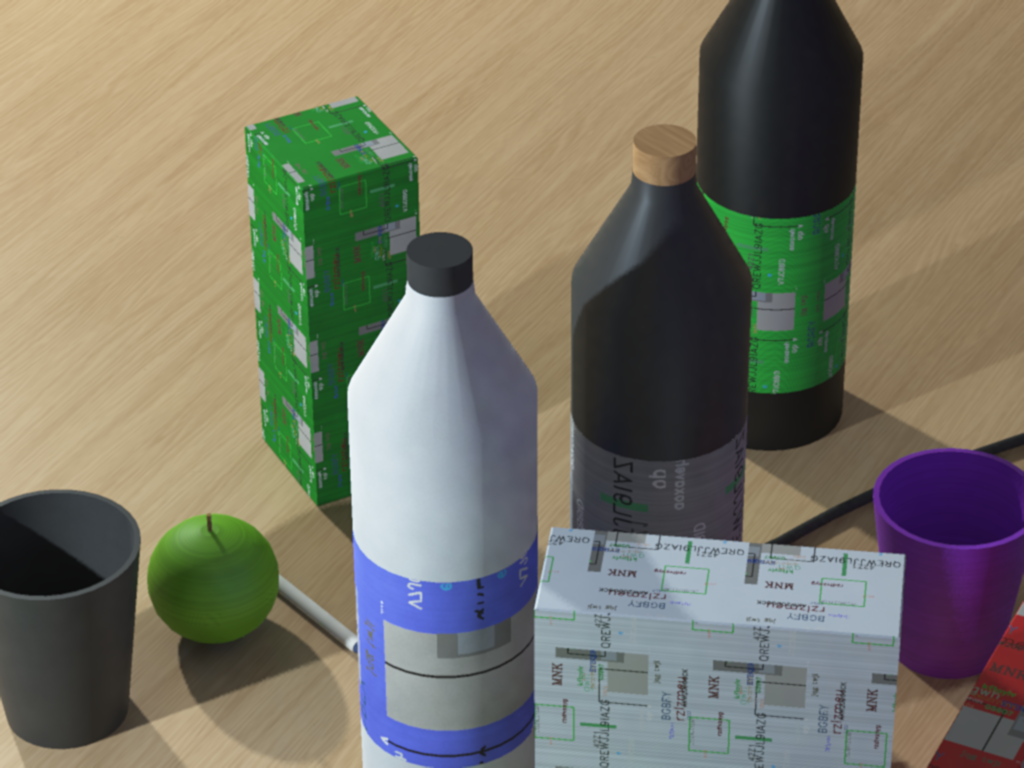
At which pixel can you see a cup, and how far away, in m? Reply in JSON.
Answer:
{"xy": [70, 633], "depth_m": 1.709}

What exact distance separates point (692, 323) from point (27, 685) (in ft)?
1.25

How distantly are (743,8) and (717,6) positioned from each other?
552 millimetres

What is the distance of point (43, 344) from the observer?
2059mm

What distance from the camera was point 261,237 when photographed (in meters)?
1.89

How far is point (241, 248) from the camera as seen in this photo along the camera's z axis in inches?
84.35

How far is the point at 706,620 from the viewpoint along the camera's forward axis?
1500 millimetres

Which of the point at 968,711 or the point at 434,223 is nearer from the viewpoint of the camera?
the point at 968,711

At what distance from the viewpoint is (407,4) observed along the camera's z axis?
94.20 inches

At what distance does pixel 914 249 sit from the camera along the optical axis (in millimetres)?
2137

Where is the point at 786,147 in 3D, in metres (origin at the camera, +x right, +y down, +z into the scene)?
(0.146, -0.126, 1.852)

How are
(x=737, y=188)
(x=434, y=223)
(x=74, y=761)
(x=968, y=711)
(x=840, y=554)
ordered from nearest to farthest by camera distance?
(x=840, y=554) → (x=968, y=711) → (x=74, y=761) → (x=737, y=188) → (x=434, y=223)

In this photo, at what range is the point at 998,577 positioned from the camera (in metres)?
1.76

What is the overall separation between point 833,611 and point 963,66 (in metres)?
0.89

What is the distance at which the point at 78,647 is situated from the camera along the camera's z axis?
5.634 feet

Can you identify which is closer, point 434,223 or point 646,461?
point 646,461

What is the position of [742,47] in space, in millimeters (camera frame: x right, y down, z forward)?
(122, -177, 1838)

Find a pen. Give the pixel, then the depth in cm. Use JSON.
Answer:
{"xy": [318, 614], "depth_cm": 183.9}

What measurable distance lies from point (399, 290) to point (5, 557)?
0.865ft
